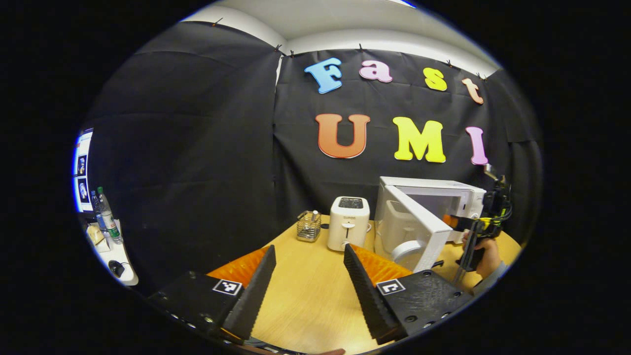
Give me the difference in range between the surface at (403, 177) and the table at (305, 291), the first being farther. [centimeters]
Answer:
53.4 cm
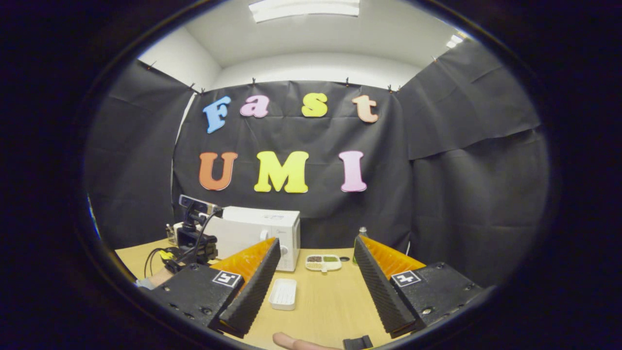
Give me the difference in range between the microwave at (257, 236) and the tray at (283, 294), the first being farther. [centimeters]
Answer:
18.8 cm
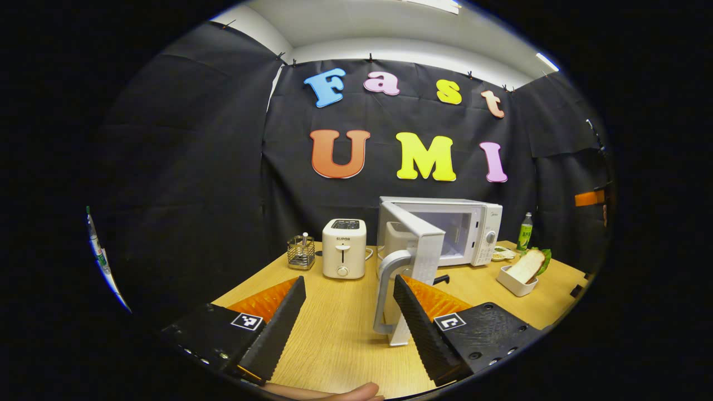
Give me the difference in range between the surface at (328, 112) and the white microwave at (479, 231), the first being farther. [centimeters]
Answer:
43.3 cm
